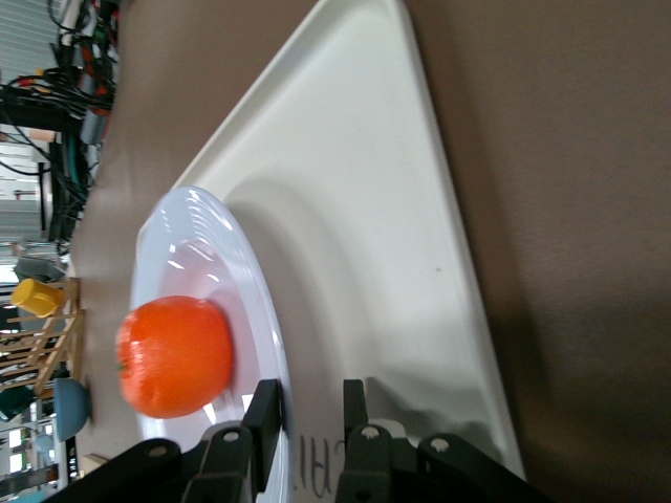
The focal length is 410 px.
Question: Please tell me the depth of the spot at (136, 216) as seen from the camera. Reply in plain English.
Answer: The distance between the lens and the spot at (136, 216) is 483 millimeters.

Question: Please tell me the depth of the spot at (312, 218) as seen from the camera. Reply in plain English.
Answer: The distance between the lens and the spot at (312, 218) is 195 millimeters.

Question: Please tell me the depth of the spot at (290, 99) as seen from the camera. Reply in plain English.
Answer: The distance between the lens and the spot at (290, 99) is 205 millimeters.

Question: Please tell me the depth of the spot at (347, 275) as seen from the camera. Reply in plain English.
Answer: The distance between the lens and the spot at (347, 275) is 176 millimeters.

